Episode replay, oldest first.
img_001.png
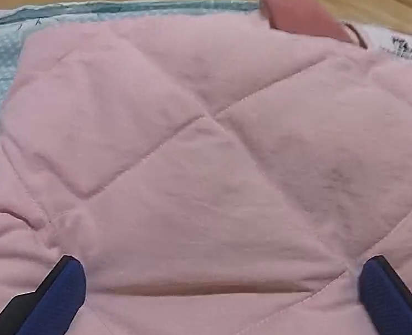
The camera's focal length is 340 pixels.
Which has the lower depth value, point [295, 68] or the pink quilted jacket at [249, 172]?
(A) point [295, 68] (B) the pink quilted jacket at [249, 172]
B
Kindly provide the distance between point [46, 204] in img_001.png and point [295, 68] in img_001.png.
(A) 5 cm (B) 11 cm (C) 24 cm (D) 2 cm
B
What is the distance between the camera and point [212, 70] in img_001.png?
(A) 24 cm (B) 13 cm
B
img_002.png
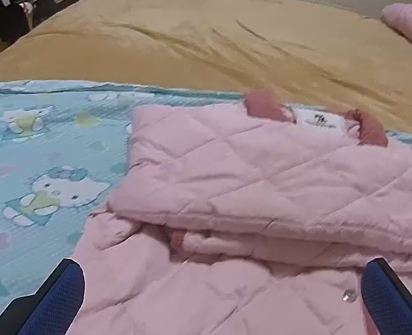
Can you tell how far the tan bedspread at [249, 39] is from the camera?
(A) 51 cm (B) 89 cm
B
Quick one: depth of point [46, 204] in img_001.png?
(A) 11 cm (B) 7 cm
A
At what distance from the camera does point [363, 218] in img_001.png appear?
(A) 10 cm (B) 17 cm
A
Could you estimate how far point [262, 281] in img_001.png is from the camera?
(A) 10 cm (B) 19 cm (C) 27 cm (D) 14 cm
A
